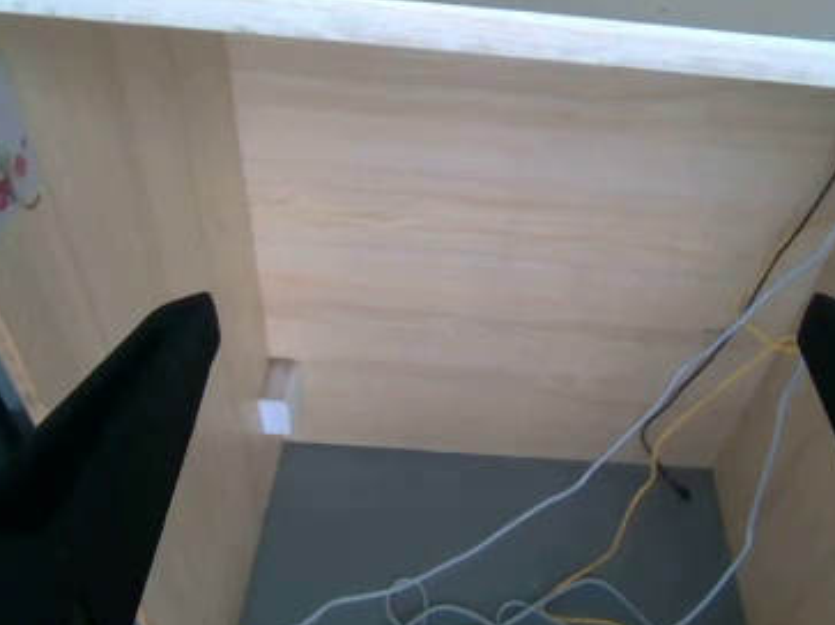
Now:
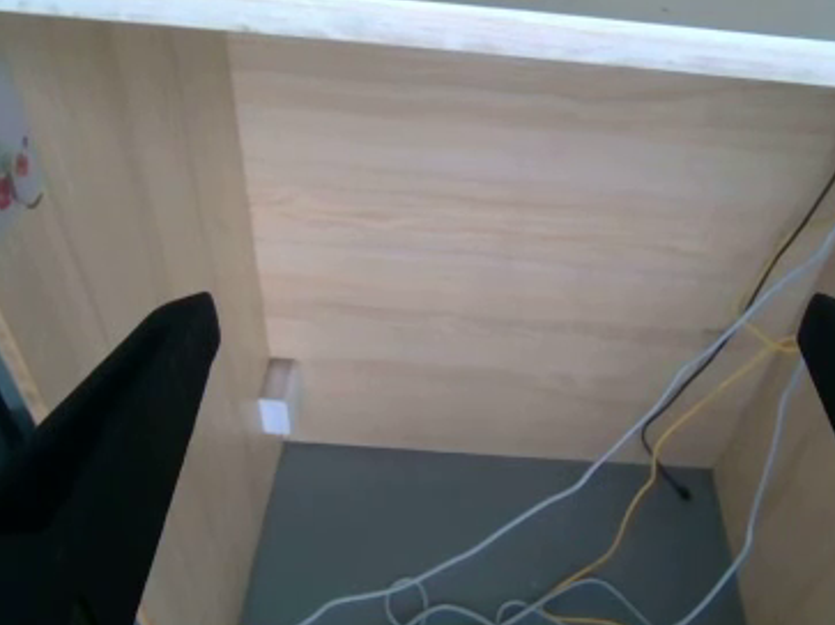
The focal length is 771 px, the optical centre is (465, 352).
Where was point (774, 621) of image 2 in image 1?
[774, 621]
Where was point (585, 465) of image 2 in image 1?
[585, 465]
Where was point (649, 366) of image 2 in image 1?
[649, 366]
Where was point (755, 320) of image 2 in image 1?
[755, 320]
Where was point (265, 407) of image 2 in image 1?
[265, 408]
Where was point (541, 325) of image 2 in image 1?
[541, 325]
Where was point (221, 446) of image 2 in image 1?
[222, 447]
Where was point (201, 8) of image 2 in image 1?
[196, 8]
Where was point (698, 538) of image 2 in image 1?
[698, 538]
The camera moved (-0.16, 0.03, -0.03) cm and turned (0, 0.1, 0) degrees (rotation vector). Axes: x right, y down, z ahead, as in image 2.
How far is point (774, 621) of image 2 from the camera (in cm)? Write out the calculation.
In image 1: (774, 621)
Lens distortion: small
Corrected for the turn = (774, 621) rotated by (0, -0.1, 0) degrees = (772, 621)
Shift in x = 772 − 774 = -2 px, too small to triangulate
Depth by eye ≈ 112.0 cm
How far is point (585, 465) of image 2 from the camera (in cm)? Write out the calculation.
In image 1: (585, 465)
Lens distortion: small
Corrected for the turn = (585, 465) rotated by (0, -0.1, 0) degrees = (584, 465)
Shift in x = 584 − 585 = -1 px, too small to triangulate
Depth by eye ≈ 134.0 cm
